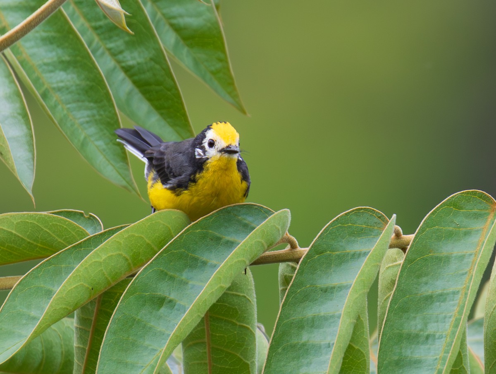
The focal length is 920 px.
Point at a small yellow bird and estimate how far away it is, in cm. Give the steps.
Pixel: (191, 169)
Edges: (117, 140), (249, 181)
Size in the image = √((249 − 117)² + (181 − 140)²) = 138 px
True size ≈ 8.6 cm
Depth = focal length × true size ÷ size in the image = 920 × 8.6 ÷ 138 = 57.3 cm
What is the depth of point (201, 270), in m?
0.369
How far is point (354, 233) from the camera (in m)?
0.376
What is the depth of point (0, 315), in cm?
35.8
